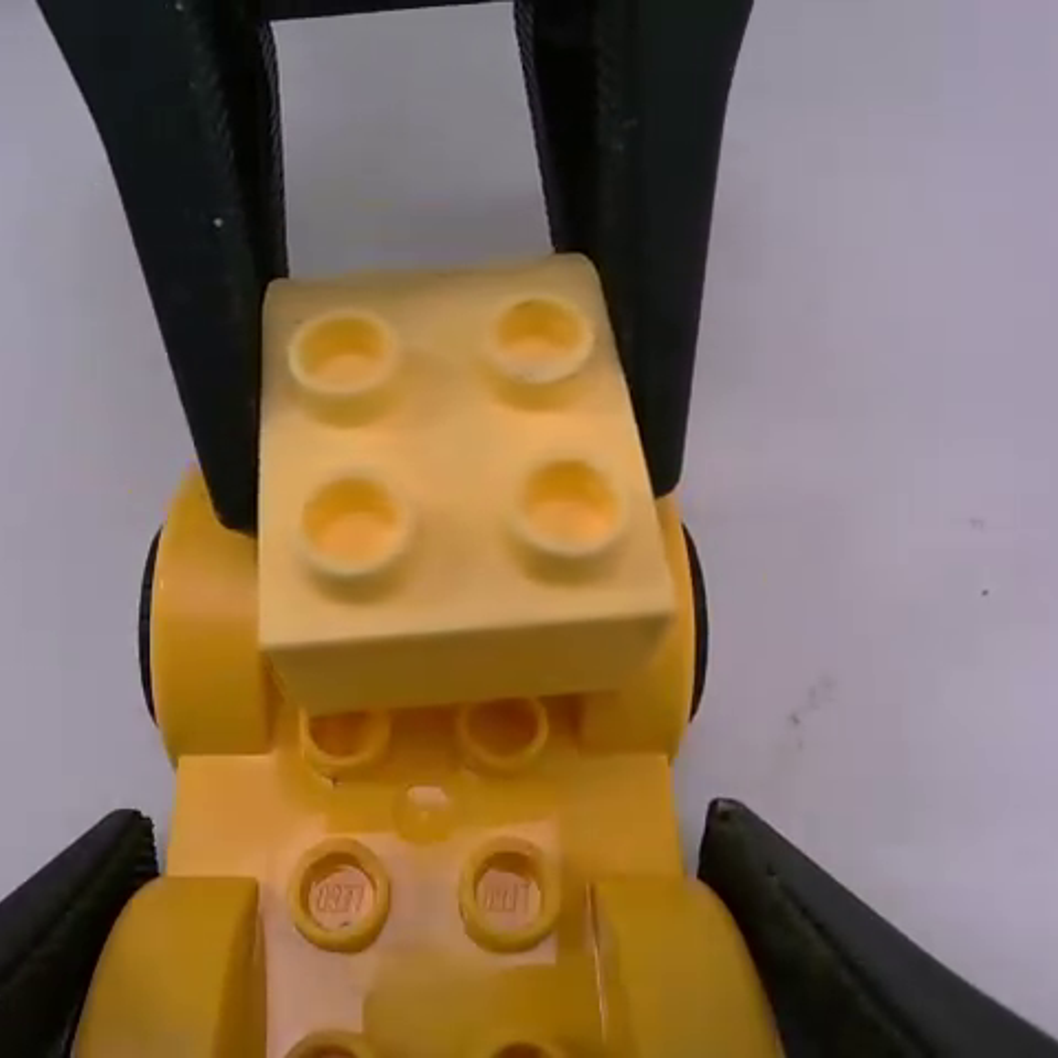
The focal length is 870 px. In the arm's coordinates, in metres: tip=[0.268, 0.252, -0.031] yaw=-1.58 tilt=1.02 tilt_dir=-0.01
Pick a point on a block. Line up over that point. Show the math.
Block: pixel (461, 549)
Spot straight below the gripper: (423, 856)
Offset right in the picture ≈ 0.004 m
Offset up in the picture ≈ 0.015 m
Picture right, in the arm's axes = (cos(yaw), sin(yaw)) = (cos(-1.58), sin(-1.58)) = (-0.009, -1.000)
Picture up, in the arm's axes = (-sin(yaw), cos(yaw)) = (1.000, -0.009)
Move = offset right × picture right + offset up × picture up = 0.004 × (-0.009, -1.000) + 0.015 × (1.000, -0.009) = (0.015, -0.004) m
Target = tip + move = (0.268, 0.252) + (0.015, -0.004) = (0.283, 0.248) m
Length of the move = √(0.015² + (-0.004)²) = 0.016 m
Lined up already (within 0.02 m)? 0.016 < 0.02, so yes
